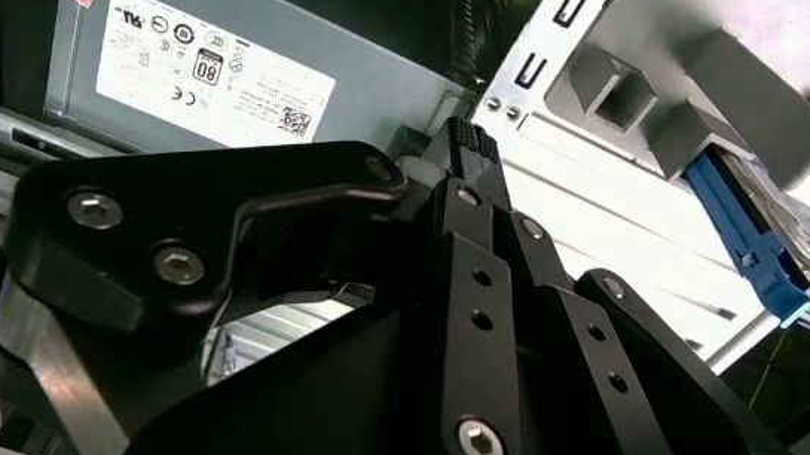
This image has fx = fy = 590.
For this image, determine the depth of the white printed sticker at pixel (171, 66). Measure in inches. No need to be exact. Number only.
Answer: 8
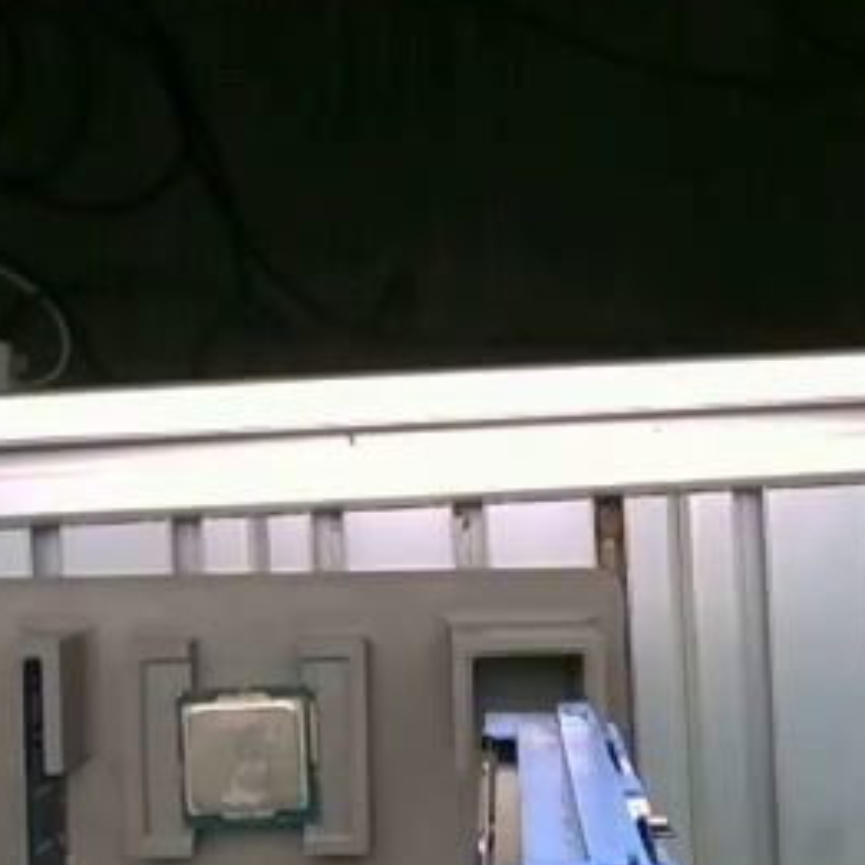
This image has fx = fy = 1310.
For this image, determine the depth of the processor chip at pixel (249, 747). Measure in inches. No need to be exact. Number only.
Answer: 14
